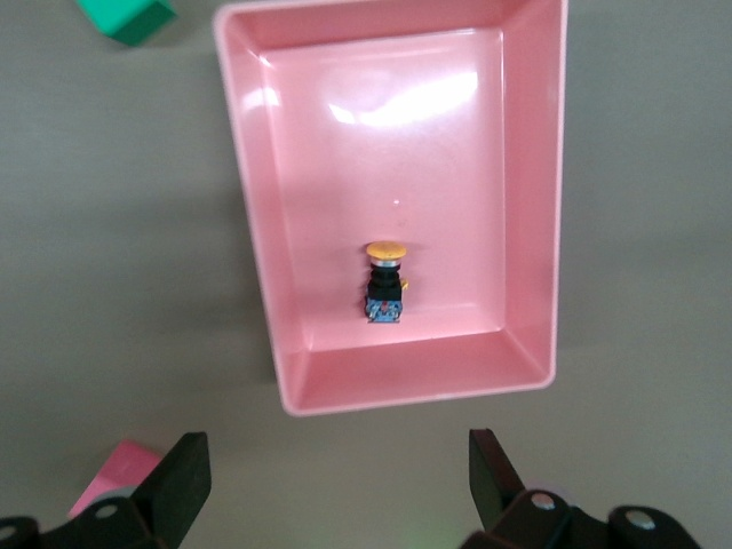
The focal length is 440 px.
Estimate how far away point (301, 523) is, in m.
0.56
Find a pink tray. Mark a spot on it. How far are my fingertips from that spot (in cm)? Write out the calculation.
Where the fingertips would meet: pixel (339, 437), depth ≈ 16.4 cm
Pink tray: pixel (400, 120), depth ≈ 41.2 cm
Forward = object depth - fingertip depth = 41.2 - 16.4 = 24.8 cm
Right of the fingertips ≈ 4.1 cm
Down from the fingertips ≈ -20.5 cm
Total distance = √(forward² + right² + down²) = √(24.8² + 4.1² + (-20.5)²) = 32.4 cm
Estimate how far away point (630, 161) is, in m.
0.43
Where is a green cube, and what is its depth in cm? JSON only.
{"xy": [128, 22], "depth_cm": 34.2}
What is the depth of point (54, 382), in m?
0.48
